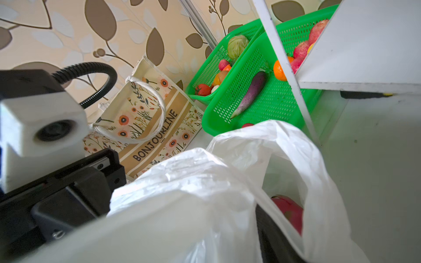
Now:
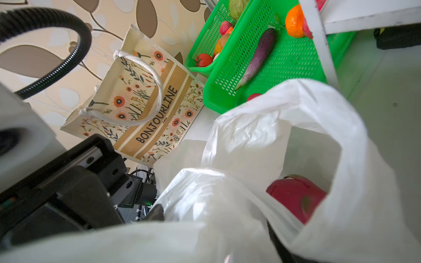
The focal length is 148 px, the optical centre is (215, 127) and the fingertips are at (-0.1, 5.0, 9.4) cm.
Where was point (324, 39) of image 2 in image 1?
[299, 91]
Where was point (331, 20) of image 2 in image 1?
[302, 80]
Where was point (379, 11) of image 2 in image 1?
[330, 80]
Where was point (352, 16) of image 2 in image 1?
[315, 80]
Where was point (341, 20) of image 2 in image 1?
[309, 82]
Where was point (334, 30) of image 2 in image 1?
[305, 86]
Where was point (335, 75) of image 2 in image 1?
[309, 116]
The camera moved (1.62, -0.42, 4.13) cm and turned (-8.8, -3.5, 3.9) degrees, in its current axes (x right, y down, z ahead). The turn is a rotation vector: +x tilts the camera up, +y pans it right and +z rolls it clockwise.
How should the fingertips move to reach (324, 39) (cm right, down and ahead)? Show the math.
In image 1: (299, 91)
Lens distortion: small, but non-square pixels can throw off triangulation
Depth ≈ 14.0 cm
Right of the camera ≈ 10.3 cm
Down from the camera ≈ -7.9 cm
Offset = (right, down, depth) - fingertips = (10.3, -7.9, 14.0) - (-0.1, 5.0, 9.4) = (10.4, -12.9, 4.6) cm
Between the fingers? no
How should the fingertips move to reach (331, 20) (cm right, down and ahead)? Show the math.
In image 1: (302, 80)
Lens distortion: small, but non-square pixels can throw off triangulation
Depth ≈ 12.8 cm
Right of the camera ≈ 10.0 cm
Down from the camera ≈ -8.8 cm
Offset = (right, down, depth) - fingertips = (10.0, -8.8, 12.8) - (-0.1, 5.0, 9.4) = (10.1, -13.8, 3.4) cm
Between the fingers? no
